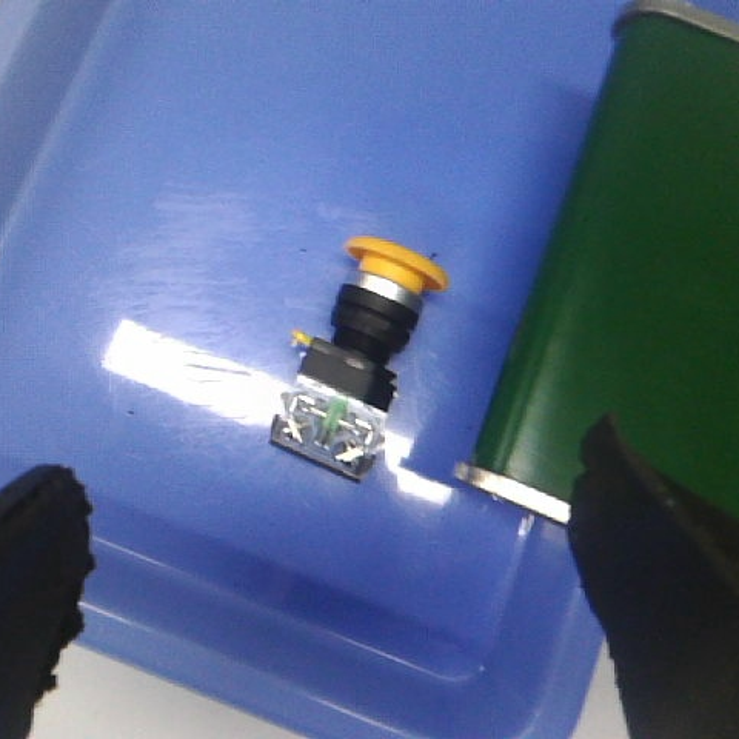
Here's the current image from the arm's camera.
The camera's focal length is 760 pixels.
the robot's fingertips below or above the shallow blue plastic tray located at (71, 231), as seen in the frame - below
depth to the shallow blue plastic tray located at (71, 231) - 11 inches
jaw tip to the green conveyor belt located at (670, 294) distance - 5 inches
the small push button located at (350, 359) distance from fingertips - 5 inches
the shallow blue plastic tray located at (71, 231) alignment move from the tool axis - left 4 inches / up 0 inches
